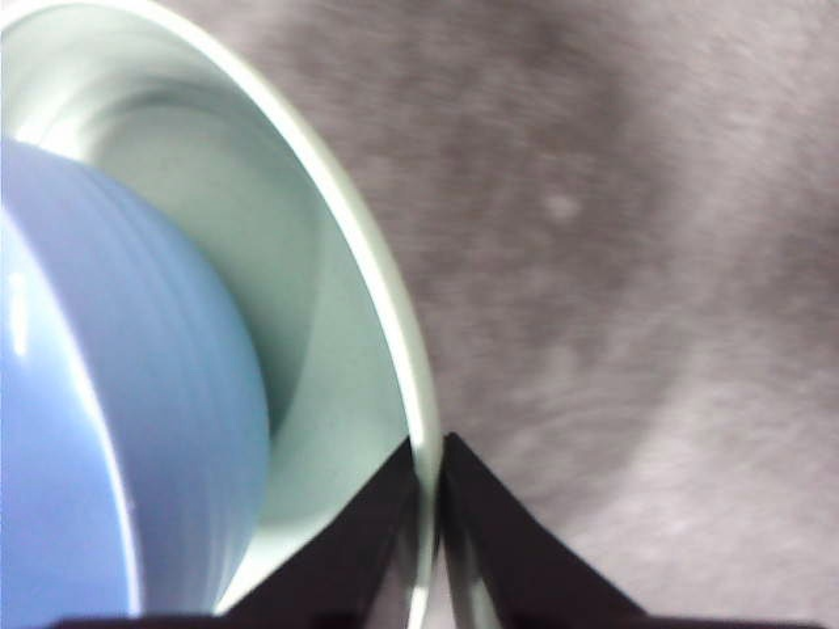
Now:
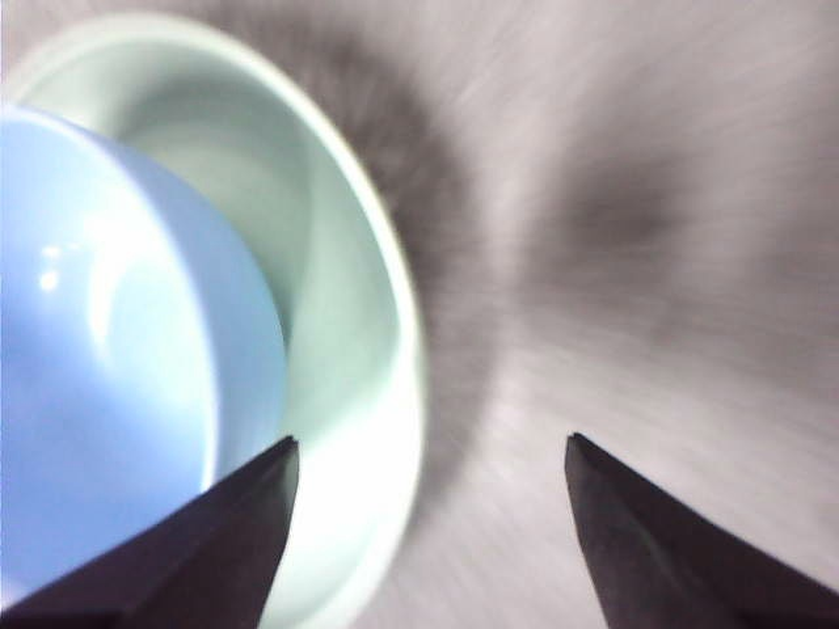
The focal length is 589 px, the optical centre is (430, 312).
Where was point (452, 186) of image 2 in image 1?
[646, 194]
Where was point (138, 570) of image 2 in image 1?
on the gripper
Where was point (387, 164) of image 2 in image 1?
[573, 166]
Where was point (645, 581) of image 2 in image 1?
on the gripper
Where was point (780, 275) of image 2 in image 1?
out of view
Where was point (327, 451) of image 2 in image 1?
hidden
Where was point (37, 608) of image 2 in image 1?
on the gripper
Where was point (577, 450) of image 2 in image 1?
on the gripper
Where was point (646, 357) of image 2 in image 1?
out of view
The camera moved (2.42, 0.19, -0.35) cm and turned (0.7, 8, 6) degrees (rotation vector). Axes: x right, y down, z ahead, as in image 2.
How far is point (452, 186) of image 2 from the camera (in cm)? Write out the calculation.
In image 1: (646, 194)
Lens distortion: small
With the camera's turn undone = (646, 194) rotated by (-0.7, -8, -6) degrees = (544, 189)
Parallax in x = 544 − 452 = 92 px
Pixels from centre = 544 − 430 = 114 px
Depth = (focal length × move right − pixels from centre × move ahead) ÷ parallax = (589 × 2.42 − 114 × (-0.35)) ÷ 92 = (1425.38 − (-39.9)) ÷ 92 = 1465.28 ÷ 92 = 15.9 cm
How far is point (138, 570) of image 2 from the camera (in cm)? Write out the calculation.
In image 1: it moves with the camera, so can't triangulate
Estimated depth ≈ 7.5 cm
